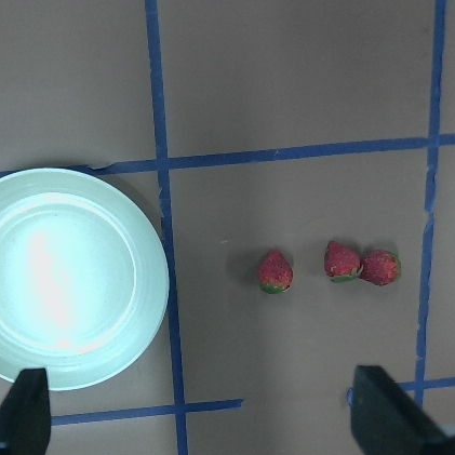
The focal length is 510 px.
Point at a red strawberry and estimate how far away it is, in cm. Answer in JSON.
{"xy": [276, 275], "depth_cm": 43.6}
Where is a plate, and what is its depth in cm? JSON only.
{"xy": [52, 275], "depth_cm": 44.9}
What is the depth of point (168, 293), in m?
0.44
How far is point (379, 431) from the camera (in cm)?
12.7
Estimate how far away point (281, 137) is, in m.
0.43
